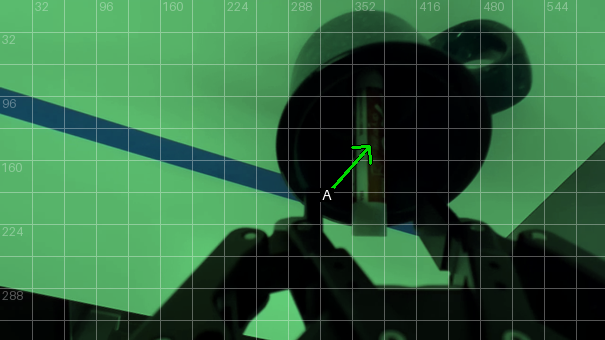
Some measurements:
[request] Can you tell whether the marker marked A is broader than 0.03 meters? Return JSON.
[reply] {"value": false}
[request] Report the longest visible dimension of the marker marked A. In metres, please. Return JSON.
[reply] {"value_m": 0.09}
